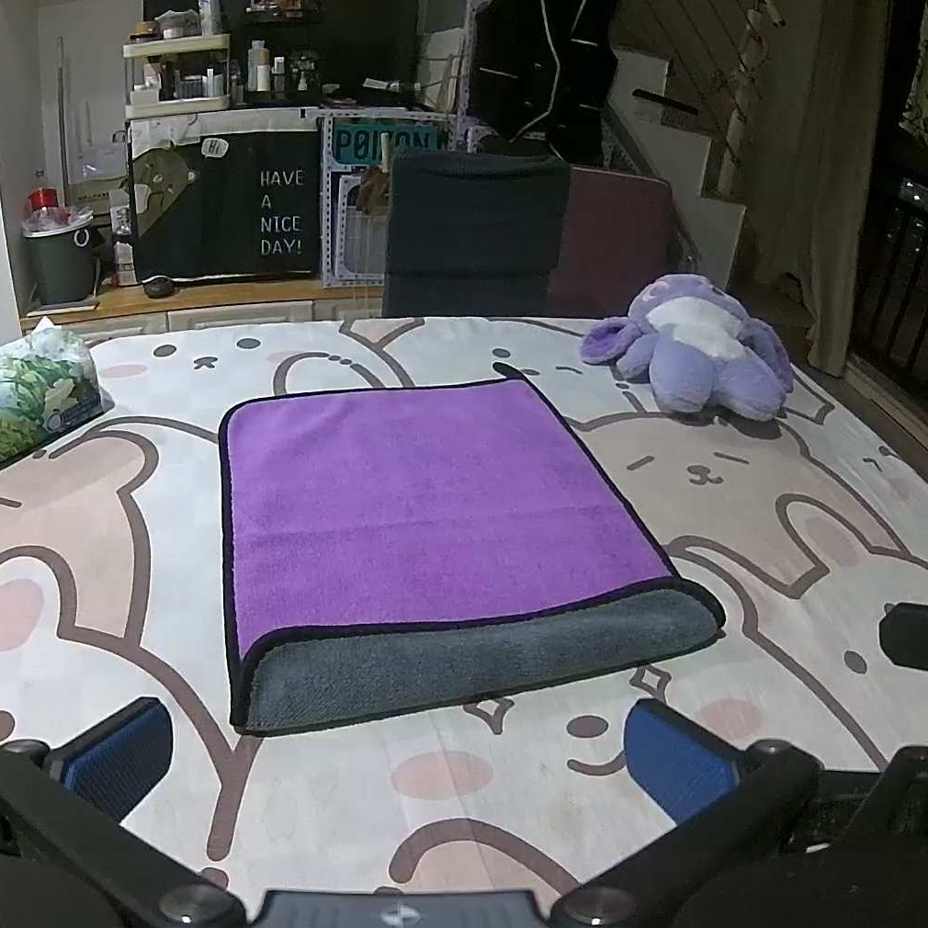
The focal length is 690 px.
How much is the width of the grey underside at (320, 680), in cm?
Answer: 4.0 centimetres
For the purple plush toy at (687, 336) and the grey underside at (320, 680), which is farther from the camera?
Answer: The purple plush toy
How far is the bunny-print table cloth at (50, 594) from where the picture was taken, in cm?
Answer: 40.0 centimetres
